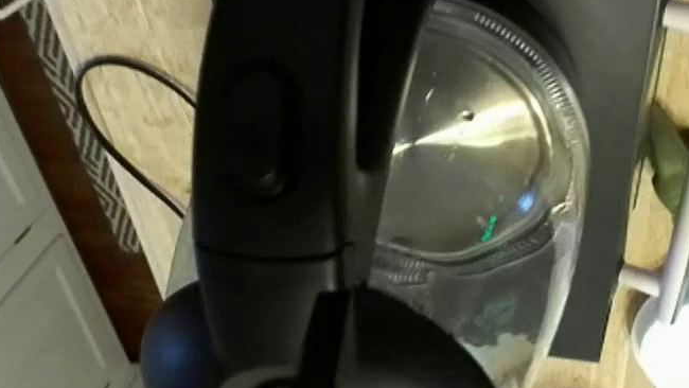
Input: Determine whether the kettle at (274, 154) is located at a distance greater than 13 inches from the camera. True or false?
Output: False.
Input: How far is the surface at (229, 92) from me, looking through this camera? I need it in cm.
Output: 18.1
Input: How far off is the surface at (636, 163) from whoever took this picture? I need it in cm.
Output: 35.5
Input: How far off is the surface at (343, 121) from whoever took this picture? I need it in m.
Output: 0.179
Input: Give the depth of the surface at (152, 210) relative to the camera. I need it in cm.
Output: 75.4
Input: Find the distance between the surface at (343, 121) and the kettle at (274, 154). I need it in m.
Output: 0.018
